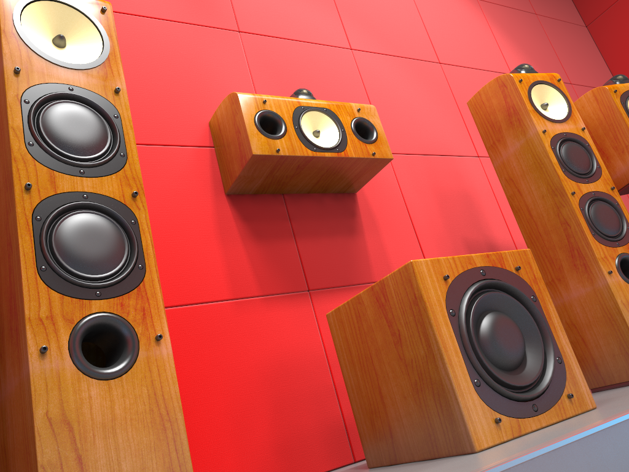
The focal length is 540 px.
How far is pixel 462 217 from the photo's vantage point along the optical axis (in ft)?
6.97

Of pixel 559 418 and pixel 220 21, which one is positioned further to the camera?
pixel 220 21

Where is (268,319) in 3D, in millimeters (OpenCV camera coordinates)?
(-132, 238, 1545)

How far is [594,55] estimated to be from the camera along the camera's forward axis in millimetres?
3328

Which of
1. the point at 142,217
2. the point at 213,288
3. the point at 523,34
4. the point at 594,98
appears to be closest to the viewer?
the point at 142,217

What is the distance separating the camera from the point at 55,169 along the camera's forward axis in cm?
86

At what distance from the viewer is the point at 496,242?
2153 millimetres

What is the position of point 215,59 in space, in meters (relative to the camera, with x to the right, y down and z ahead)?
(-0.34, -0.60, 1.87)

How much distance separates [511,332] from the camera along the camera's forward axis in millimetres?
1091

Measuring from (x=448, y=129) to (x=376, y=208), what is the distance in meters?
0.63

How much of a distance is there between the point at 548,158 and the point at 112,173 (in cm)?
128

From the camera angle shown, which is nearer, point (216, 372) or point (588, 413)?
point (588, 413)

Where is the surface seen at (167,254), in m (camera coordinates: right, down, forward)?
(-0.40, 0.05, 1.49)

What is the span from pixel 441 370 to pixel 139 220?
0.60 meters

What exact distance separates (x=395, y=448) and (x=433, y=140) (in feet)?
4.69

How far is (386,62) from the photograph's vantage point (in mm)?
2312

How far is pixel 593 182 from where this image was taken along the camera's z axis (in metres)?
1.65

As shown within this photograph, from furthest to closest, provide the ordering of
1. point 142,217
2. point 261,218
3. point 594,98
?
point 594,98
point 261,218
point 142,217

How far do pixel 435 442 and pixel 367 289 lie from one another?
332 millimetres

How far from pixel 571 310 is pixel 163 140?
1327 mm

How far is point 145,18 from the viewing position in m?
1.80

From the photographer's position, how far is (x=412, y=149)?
2.16 metres

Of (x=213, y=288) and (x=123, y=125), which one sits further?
(x=213, y=288)
